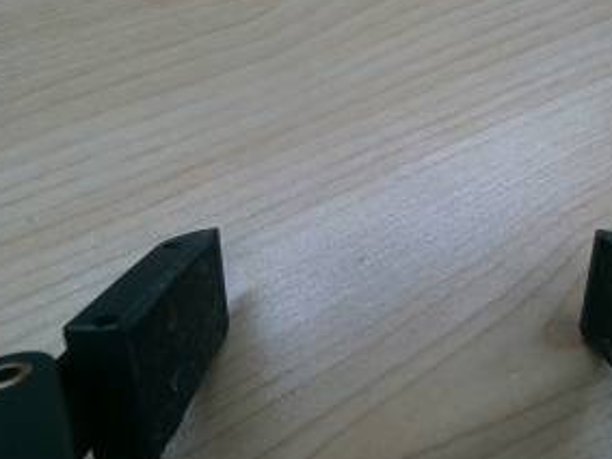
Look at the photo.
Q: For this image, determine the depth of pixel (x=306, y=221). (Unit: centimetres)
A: 11.7 centimetres
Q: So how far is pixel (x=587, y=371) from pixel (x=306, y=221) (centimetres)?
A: 7.1 centimetres
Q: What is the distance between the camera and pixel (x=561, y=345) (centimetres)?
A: 9.6 centimetres
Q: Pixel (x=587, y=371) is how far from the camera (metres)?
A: 0.093 metres
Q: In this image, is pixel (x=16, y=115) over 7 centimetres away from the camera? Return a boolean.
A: true
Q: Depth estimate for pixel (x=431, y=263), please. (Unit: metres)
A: 0.108 metres
